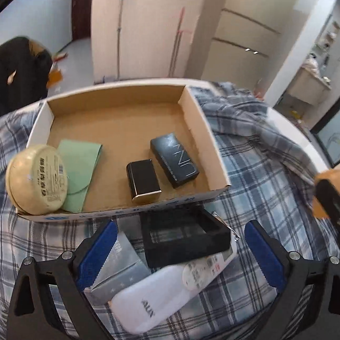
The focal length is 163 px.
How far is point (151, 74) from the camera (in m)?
1.390
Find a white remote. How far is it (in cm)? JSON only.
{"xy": [155, 295], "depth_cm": 8.5}
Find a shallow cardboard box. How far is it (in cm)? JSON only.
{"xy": [202, 129], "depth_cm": 21.1}
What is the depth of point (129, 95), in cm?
22.9
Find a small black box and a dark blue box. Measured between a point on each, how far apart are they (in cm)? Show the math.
Small black box: at (143, 181), depth ≈ 16.1 cm
Dark blue box: at (174, 159), depth ≈ 19.6 cm
Offset in the image plane ≈ 4.0 cm
Depth offset = 19.6 - 16.1 = 3.5 cm
Straight-line distance = √(offset in the image plane² + depth offset²) = √(4.0² + 3.5²) = 5.3 cm
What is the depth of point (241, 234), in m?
0.187
